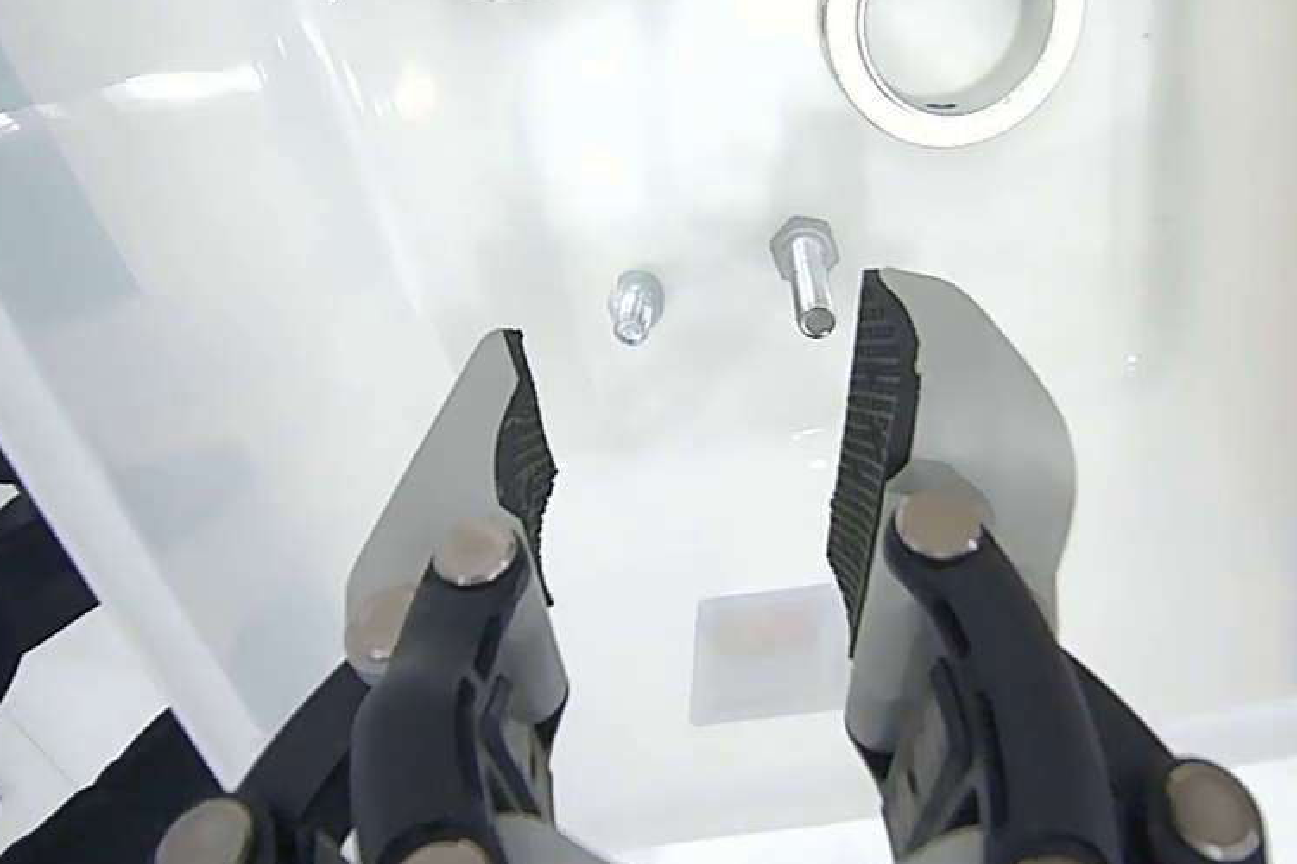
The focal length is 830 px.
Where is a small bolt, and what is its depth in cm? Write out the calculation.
Location: (807, 254)
Opposite edges: (792, 216), (830, 331)
Size in pixels = sqrt((830 - 792)^2 + (331 - 216)^2) = 121 px
Physical size: about 2.8 cm
Depth = focal length * physical size / size in pixels = 830 * 2.8 / 121 = 19.2 cm
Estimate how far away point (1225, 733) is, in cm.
12.7
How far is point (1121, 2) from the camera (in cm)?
16.7
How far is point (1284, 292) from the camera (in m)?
0.197
